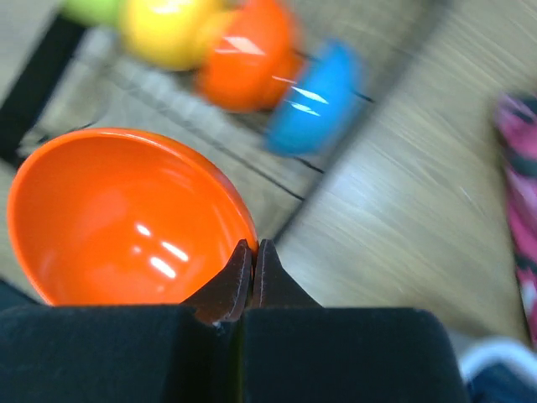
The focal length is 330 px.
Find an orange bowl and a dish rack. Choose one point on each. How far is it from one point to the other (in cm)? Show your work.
Orange bowl: pixel (123, 217), depth ≈ 16.4 cm
Dish rack: pixel (79, 81), depth ≈ 36.3 cm
Difference in the image plane ≈ 19.9 cm
Depth difference = 36.3 - 16.4 = 19.9 cm
Straight-line distance = sqrt(difference in the image plane^2 + depth difference^2) = sqrt(19.9^2 + 19.9^2) = 28.1 cm
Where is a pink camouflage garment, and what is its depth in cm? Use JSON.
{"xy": [517, 111], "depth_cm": 33.5}
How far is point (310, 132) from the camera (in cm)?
26.8
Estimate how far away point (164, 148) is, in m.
0.121
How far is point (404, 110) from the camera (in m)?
0.365
